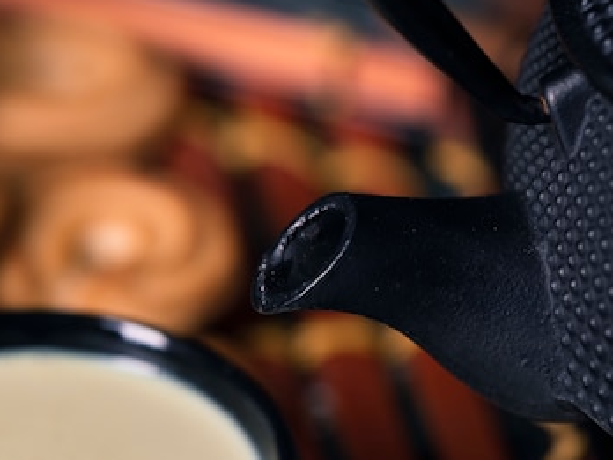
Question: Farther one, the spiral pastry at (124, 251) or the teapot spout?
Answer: The spiral pastry.

